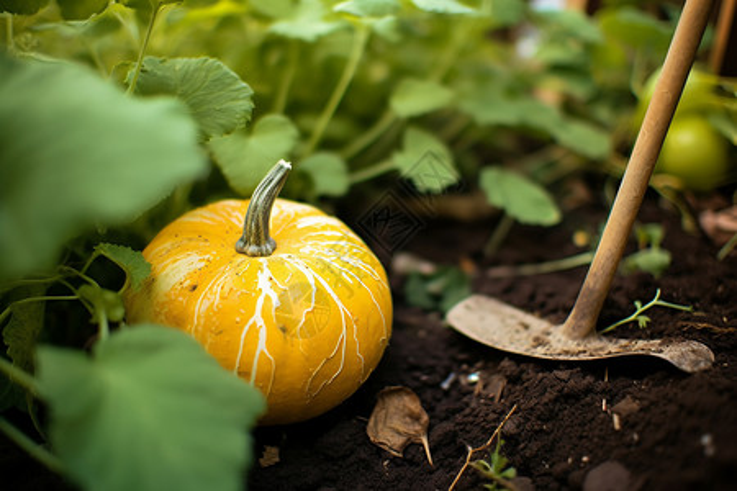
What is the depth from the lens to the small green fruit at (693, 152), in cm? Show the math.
Edges: (693, 114), (694, 190)
Physical size across the line of sight ~ 5.6 cm
Apparent size = sqrt((694 - 693)**2 + (190 - 114)**2) = 76 px
Focal length ~ 980 px
Distance = focal length * physical size / apparent size = 980 * 5.6 / 76 = 72.2 cm
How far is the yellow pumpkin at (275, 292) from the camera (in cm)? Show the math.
Edges: (181, 215), (350, 396)
Physical size across the line of sight ~ 13.9 cm
Apparent size = sqrt((350 - 181)**2 + (396 - 215)**2) = 248 px
Distance = focal length * physical size / apparent size = 980 * 13.9 / 248 = 54.9 cm
